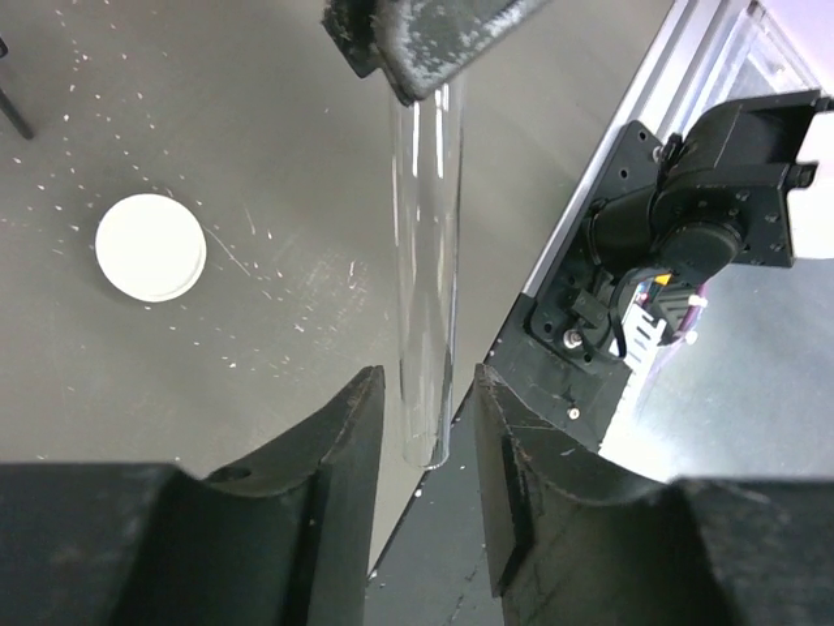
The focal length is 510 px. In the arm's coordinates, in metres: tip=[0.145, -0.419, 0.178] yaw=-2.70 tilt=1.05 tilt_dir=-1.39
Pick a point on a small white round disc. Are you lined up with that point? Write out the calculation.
Small white round disc: pixel (150, 249)
Where the gripper would land if lowered vertically: (315, 378)
Error right in the picture ~ -0.088 m
Error up in the picture ~ 0.062 m
Picture right, in the arm's axes = (cos(yaw), sin(yaw)) = (cos(-2.70), sin(-2.70)) = (-0.904, -0.427)
Picture up, in the arm's axes = (-sin(yaw), cos(yaw)) = (0.427, -0.904)
Move = error right * picture right + error up * picture up = -0.088 * (-0.904, -0.427) + 0.062 * (0.427, -0.904) = (0.106, -0.018) m
Target = tip + move = (0.145, -0.419) + (0.106, -0.018) = (0.251, -0.437) m
Distance to move = sqrt(0.106**2 + (-0.018)**2) = 0.108 m
Lined up (within 0.02 m)? 0.108 >= 0.02, so no
